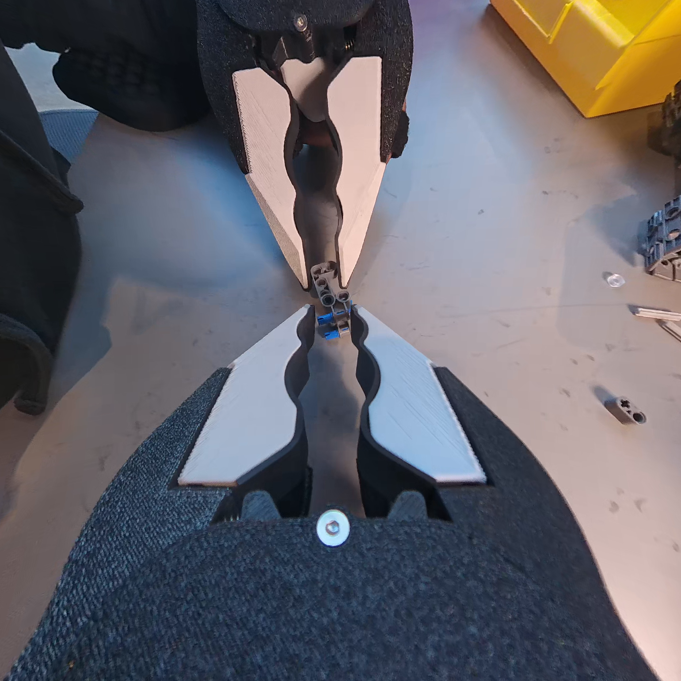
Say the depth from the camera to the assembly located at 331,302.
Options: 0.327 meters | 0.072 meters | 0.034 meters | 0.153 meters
0.153 meters
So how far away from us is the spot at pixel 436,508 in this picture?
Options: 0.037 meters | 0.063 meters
0.063 meters
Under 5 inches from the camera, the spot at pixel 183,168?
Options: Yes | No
No
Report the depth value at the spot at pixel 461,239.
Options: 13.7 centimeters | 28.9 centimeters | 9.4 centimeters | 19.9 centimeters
19.9 centimeters
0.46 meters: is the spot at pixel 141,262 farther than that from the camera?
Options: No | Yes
No
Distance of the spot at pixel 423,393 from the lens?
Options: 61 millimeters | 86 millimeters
86 millimeters
